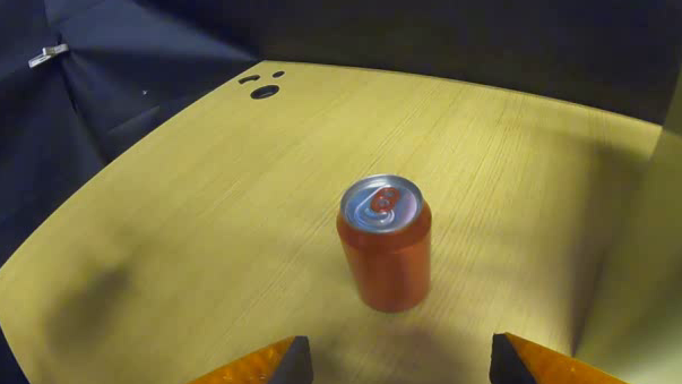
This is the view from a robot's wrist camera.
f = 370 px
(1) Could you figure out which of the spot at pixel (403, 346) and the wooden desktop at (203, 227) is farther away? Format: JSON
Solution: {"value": "wooden desktop at (203, 227)"}
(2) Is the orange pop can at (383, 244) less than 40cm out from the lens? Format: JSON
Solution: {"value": true}
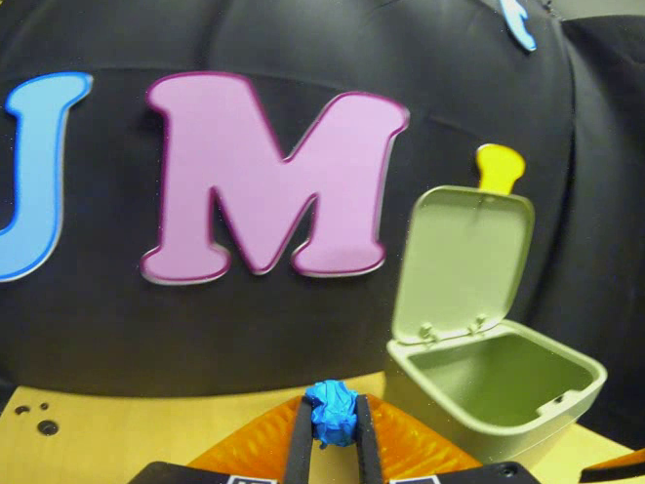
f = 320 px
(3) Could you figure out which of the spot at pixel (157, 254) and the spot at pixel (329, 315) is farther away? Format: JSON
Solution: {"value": "spot at pixel (329, 315)"}
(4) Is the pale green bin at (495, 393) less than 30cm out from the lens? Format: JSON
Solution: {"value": false}
